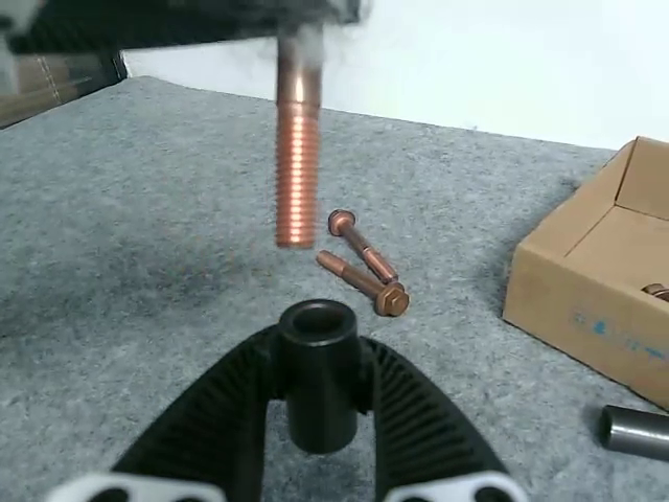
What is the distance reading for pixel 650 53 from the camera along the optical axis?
1.159 feet

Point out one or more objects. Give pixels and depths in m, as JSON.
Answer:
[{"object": "black sleeve", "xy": [316, 370], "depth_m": 0.109}, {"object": "held bolt", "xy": [298, 157], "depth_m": 0.105}]

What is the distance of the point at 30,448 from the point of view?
221 millimetres

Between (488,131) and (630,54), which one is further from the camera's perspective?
(488,131)

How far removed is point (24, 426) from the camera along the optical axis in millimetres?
231

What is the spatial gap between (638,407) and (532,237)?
89 mm

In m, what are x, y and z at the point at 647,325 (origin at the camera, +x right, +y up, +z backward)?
(0.125, -0.031, -0.196)

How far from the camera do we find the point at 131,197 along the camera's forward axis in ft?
1.328

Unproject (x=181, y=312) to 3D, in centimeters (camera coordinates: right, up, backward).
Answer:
(-10.0, -3.7, -28.7)

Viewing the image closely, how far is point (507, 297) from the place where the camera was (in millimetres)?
247

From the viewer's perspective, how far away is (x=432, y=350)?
24.7 cm

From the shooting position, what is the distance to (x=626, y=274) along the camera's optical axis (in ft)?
0.913

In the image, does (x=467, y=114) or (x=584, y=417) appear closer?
(x=584, y=417)

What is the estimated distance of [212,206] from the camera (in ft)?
1.256

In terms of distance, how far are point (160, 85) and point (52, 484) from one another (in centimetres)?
56.7

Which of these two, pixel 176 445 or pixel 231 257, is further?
pixel 231 257

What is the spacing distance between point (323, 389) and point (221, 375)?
2.4 cm

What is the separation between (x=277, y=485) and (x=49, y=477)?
104mm
